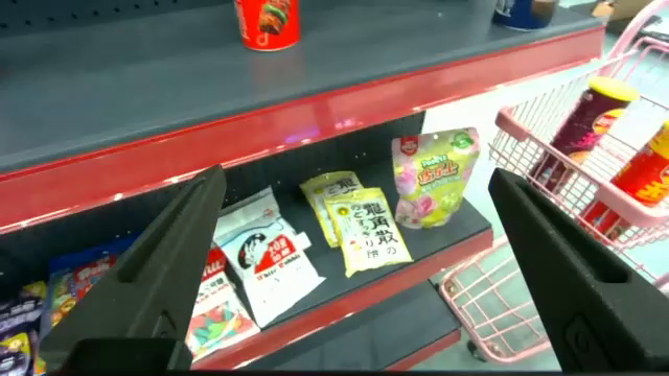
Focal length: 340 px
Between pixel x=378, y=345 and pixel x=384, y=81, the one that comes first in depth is pixel x=384, y=81.
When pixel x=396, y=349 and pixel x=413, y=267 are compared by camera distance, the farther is pixel x=396, y=349.
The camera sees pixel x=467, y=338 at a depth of 105.6 cm.
